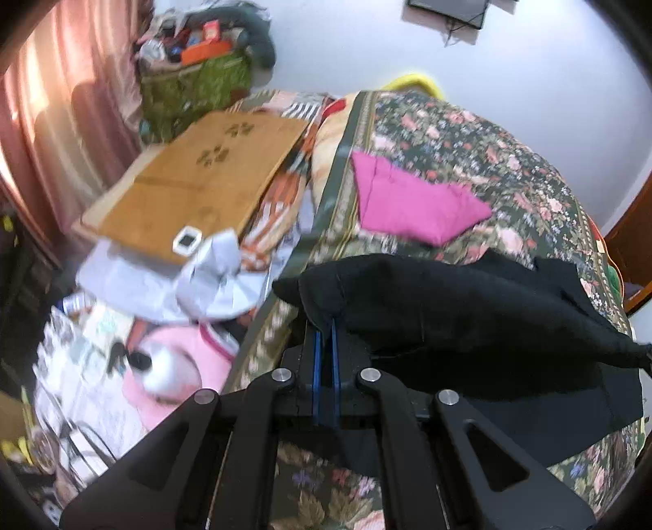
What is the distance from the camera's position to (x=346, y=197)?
393mm

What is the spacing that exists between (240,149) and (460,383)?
57.3 cm

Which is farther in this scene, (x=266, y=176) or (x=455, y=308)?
(x=266, y=176)

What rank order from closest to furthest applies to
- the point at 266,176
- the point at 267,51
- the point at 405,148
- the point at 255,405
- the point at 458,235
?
the point at 255,405 → the point at 458,235 → the point at 266,176 → the point at 405,148 → the point at 267,51

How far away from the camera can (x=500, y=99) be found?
95.4 cm

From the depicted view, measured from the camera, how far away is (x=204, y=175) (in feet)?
1.452

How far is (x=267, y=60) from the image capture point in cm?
107.8

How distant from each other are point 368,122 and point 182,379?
0.625m

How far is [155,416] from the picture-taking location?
0.248 metres

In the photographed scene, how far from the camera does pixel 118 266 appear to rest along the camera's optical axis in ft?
1.283

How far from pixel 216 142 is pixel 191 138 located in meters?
0.091

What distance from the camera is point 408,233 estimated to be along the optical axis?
376 millimetres

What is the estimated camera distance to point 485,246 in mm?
304

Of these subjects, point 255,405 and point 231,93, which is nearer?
point 255,405

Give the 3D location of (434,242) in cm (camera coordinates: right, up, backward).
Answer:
(17.5, 3.3, -38.2)

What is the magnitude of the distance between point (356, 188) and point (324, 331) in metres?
0.345

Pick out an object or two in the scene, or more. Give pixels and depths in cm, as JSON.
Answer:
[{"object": "folded pink garment", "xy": [412, 204], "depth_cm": 40.4}, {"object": "wooden lap tray", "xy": [196, 179], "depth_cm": 43.2}, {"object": "floral cover", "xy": [469, 135], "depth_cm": 55.3}]

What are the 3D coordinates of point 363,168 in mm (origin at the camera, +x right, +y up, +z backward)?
(65, 169, -426)
